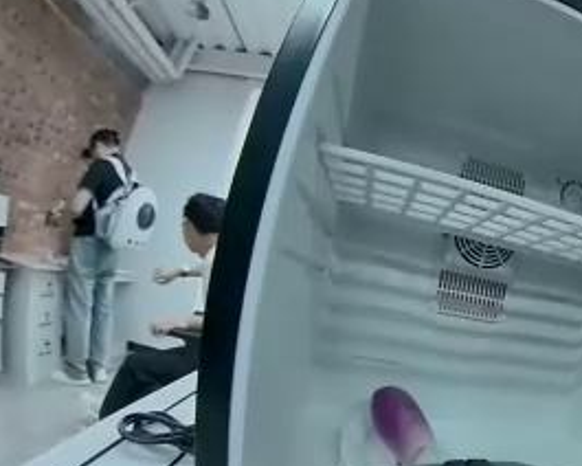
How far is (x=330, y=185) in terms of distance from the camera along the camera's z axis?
0.296 m

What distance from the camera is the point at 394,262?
1.240ft

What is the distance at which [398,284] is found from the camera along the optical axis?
1.225 ft

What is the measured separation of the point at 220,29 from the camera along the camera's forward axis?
3.226 metres

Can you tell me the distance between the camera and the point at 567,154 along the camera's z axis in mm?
311

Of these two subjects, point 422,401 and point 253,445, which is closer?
point 253,445

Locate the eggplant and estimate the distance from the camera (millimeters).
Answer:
[405,425], 258 millimeters

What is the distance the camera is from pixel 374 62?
302 millimetres

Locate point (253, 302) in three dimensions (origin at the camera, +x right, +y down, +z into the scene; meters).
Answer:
(-0.021, 0.036, 0.189)

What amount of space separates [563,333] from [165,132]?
3871 millimetres

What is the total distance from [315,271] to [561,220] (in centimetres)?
21.5

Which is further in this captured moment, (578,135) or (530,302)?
(530,302)

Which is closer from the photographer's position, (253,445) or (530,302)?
(253,445)

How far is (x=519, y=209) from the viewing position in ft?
0.714

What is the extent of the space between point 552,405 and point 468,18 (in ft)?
1.498

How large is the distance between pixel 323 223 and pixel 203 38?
380.1 centimetres

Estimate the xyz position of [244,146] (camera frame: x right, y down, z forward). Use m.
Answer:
(-0.027, -0.048, 0.203)

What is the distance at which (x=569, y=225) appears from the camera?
0.204 m

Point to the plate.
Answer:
(356, 451)
